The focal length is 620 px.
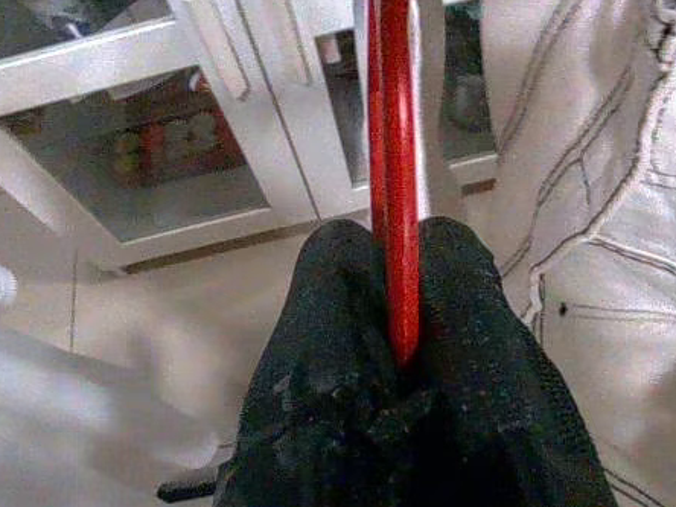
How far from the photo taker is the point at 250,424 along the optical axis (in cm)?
6.1

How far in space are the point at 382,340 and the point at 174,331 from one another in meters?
0.945

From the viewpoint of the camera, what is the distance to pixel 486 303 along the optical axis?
0.225 ft

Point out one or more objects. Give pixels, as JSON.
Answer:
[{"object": "cream jacket", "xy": [664, 197]}, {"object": "red hanger", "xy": [393, 136]}]

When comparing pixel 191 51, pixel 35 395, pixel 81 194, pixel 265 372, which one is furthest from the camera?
pixel 81 194

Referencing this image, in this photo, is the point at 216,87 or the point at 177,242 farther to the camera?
the point at 177,242

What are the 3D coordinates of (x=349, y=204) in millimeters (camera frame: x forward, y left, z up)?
(948, -18, 76)

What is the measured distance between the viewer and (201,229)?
0.941m

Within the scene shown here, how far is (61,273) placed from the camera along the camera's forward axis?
3.378ft

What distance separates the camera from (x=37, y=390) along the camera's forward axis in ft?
1.413

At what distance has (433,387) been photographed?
0.214ft

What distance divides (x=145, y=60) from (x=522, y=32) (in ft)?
1.765

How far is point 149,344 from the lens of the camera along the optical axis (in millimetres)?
965

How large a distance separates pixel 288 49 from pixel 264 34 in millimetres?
32

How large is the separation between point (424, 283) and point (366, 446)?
21 mm

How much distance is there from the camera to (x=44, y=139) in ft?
2.555

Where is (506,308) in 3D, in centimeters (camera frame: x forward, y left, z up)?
(7.0, -1.9, -0.6)

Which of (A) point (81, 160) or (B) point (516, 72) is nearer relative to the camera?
(B) point (516, 72)
